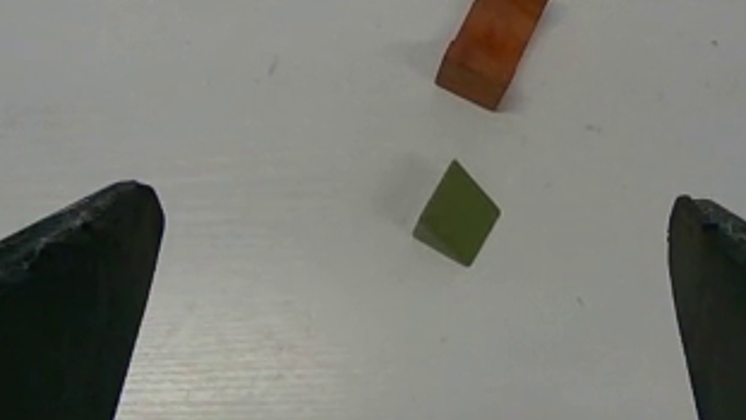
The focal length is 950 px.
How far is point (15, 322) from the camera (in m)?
0.103
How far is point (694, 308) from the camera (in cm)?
13.4
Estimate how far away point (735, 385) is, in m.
0.115
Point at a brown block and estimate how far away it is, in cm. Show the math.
Pixel: (485, 51)
Edges: (467, 17), (526, 44)
Apparent size = √((526 - 467)² + (44 - 17)²) = 65 px
Real size ≈ 2.9 cm
Distance from the camera = focal length · real size / apparent size = 950 · 2.9 / 65 = 42.4 cm
